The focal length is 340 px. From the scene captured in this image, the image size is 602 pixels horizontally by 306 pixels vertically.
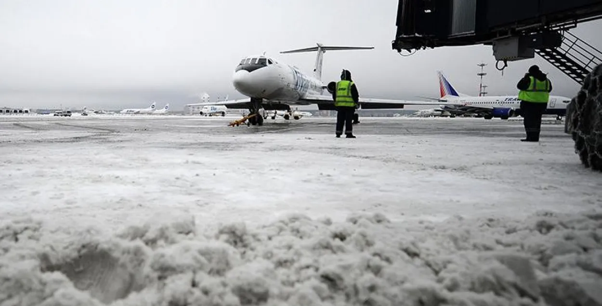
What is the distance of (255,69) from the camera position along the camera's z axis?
42.1ft

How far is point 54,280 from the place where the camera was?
1088 millimetres

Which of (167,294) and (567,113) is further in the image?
(567,113)

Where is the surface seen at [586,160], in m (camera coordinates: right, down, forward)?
(2.90, 0.07, 3.48)

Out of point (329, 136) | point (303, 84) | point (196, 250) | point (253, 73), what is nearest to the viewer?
point (196, 250)

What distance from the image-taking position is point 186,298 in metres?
1.01

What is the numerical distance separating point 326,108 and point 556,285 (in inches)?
781

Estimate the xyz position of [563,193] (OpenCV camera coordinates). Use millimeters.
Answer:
(1751, 273, 2283)

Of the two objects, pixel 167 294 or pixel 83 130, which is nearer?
pixel 167 294

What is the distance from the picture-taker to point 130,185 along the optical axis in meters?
2.52

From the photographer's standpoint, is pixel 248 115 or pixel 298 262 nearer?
pixel 298 262

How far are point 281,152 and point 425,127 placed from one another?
10.8m

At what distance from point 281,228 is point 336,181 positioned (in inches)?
52.7

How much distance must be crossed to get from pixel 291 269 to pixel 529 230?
1.07 m

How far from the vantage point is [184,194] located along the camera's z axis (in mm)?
2242

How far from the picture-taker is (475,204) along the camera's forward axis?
2033 mm

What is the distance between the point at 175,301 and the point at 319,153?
393 cm

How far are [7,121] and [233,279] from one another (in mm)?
26121

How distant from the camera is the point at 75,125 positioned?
15.3 metres

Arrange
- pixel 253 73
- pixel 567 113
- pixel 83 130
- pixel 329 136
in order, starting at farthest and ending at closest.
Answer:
pixel 253 73 → pixel 83 130 → pixel 329 136 → pixel 567 113

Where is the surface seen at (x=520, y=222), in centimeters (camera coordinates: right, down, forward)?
(102, 32, 159)

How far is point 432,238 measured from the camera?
1.42 metres

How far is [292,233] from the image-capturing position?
1456mm
